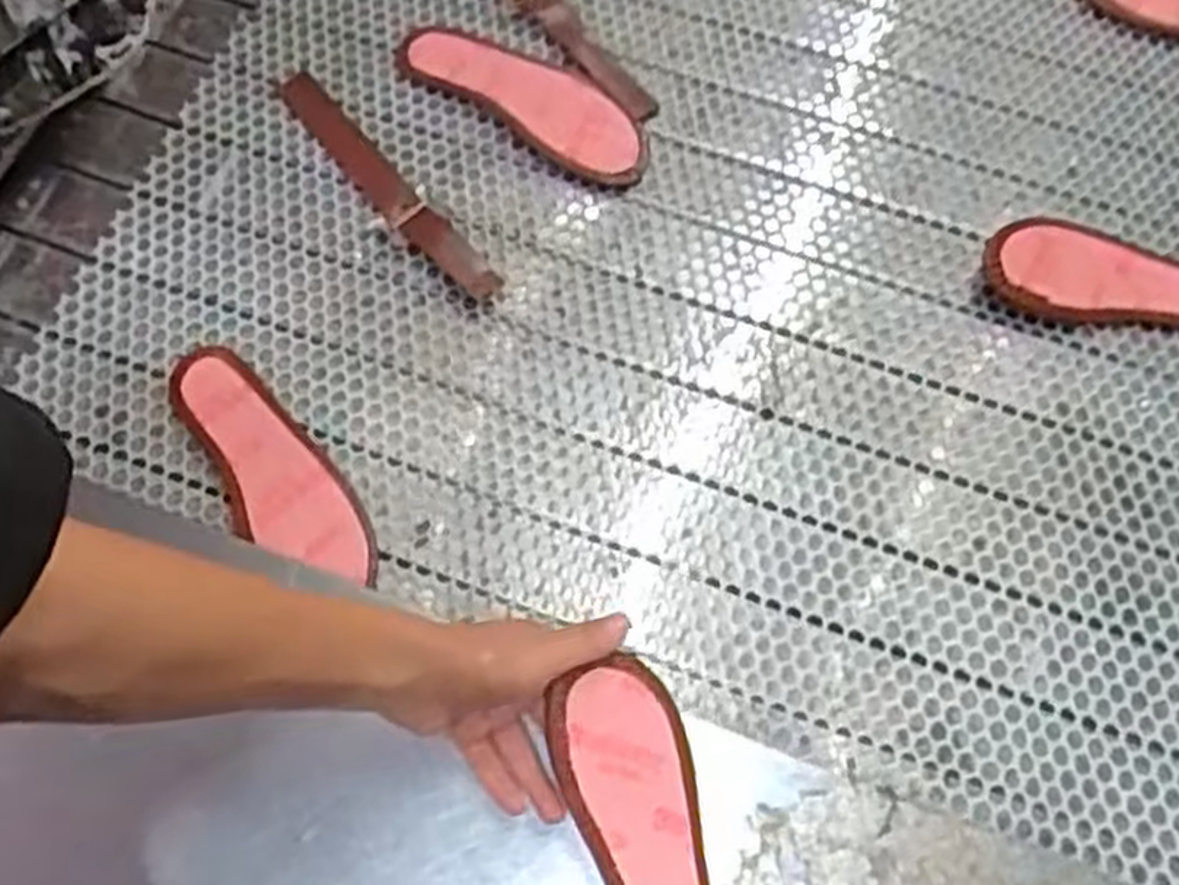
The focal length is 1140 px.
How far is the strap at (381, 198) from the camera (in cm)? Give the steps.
Opposite edges: (283, 81), (491, 303)
Physical size ≈ 23.1 cm
Apparent size = sqrt((491 - 283)^2 + (303 - 81)^2) = 304 px
Depth = focal length * physical size / apparent size = 1140 * 23.1 / 304 = 86.6 cm
